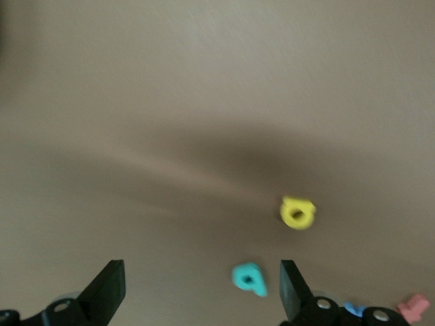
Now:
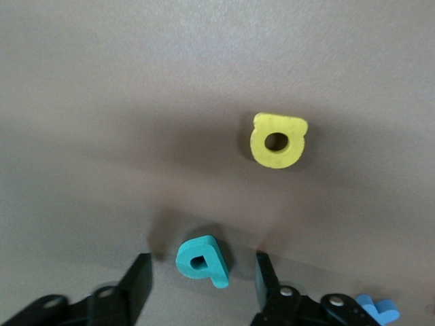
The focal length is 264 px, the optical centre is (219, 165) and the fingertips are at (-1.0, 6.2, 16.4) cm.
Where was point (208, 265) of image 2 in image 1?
[253, 281]
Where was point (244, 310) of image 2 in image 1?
[275, 312]
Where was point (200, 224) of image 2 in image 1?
[248, 257]
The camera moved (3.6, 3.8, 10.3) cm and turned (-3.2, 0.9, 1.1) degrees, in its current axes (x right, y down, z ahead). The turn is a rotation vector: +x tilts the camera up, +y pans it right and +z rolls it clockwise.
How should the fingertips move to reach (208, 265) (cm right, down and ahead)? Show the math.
Match in image 1: (253, 281)
Lens distortion: small
Without the rotation = (253, 281) rotated by (3.2, -0.9, -1.1) degrees = (250, 263)
Parallax in x = 250 − 208 = 42 px
Pixels from centre = 250 − 219 = 31 px
Depth = (focal length × move right − pixels from centre × move ahead) / parallax = (264 × 3.6 − 31 × 10.3) / 42 = (950.4 − 319.3) / 42 = 631.1 / 42 = 15.0 cm
Right of the camera = (x − centre x) × depth / focal length = (208 − 219) × 15.0 / 264 = -0.6 cm
Down from the camera = (y − centre y) × depth / focal length = (265 − 165) × 15.0 / 264 = 5.7 cm
Offset = (right, down, depth) − fingertips = (-0.6, 5.7, 15.0) − (-1.0, 6.2, 16.4) = (0.4, -0.5, -1.4) cm
Between the fingers? yes
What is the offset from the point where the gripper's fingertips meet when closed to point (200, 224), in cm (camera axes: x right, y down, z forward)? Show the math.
Match in image 1: (248, 257)
Lens distortion: small
Without the rotation = (248, 257) rotated by (3.2, -0.9, -1.1) degrees = (245, 240)
Parallax in x = 245 − 200 = 45 px
Pixels from centre = 245 − 219 = 26 px
Depth = (focal length × move right − pixels from centre × move ahead) / parallax = (264 × 3.6 − 26 × 10.3) / 45 = (950.4 − 267.8) / 45 = 682.6 / 45 = 15.2 cm
Right of the camera = (x − centre x) × depth / focal length = (200 − 219) × 15.2 / 264 = -1.1 cm
Down from the camera = (y − centre y) × depth / focal length = (224 − 165) × 15.2 / 264 = 3.4 cm
Offset = (right, down, depth) − fingertips = (-1.1, 3.4, 15.2) − (-1.0, 6.2, 16.4) = (-0.1, -2.8, -1.2) cm
Between the fingers? no
